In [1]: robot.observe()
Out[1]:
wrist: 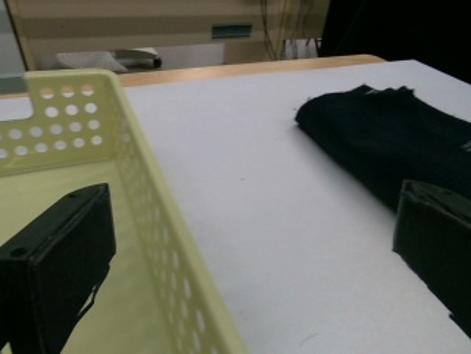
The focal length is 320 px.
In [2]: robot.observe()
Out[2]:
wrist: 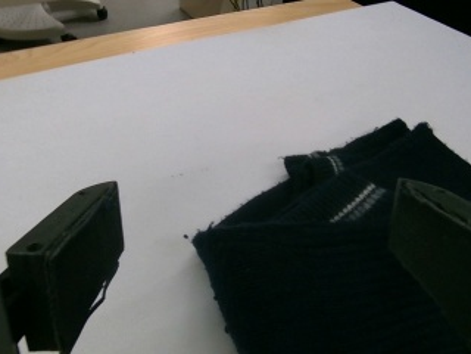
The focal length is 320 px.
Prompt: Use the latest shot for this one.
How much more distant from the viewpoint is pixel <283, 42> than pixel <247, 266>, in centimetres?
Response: roughly 22 cm

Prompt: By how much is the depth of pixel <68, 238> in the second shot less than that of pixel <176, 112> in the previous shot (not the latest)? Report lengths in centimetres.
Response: 32 cm

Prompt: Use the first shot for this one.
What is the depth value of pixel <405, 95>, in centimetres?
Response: roughly 34 cm

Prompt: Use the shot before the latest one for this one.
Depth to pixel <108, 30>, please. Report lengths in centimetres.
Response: roughly 129 cm

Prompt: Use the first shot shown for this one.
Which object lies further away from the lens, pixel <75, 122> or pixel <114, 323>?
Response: pixel <75, 122>

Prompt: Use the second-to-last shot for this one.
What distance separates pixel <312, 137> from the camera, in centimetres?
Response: roughly 36 cm

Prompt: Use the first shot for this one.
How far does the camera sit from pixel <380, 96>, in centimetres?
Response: roughly 34 cm

